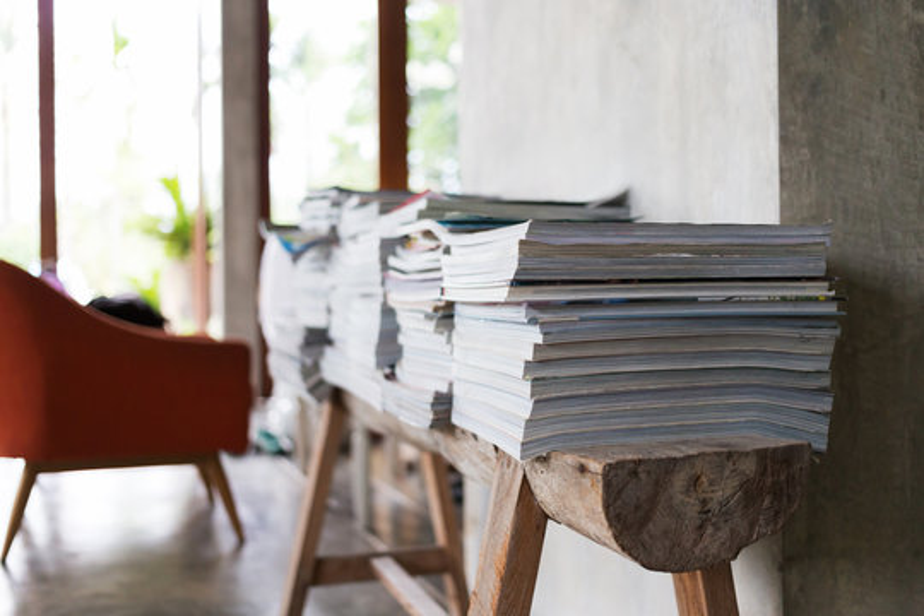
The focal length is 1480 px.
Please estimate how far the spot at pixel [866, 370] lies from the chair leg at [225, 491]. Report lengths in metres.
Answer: I get 2.119 metres.
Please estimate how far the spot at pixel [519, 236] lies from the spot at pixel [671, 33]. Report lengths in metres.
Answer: I get 0.606 metres.
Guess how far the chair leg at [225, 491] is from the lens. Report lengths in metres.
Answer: The chair leg at [225, 491] sits about 4.058 metres away.
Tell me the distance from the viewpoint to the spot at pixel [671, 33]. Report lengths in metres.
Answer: Depth: 2.597 metres.
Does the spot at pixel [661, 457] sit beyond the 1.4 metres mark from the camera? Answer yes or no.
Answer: Yes
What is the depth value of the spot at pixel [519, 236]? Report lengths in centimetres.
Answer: Somewhere near 221.3 centimetres.
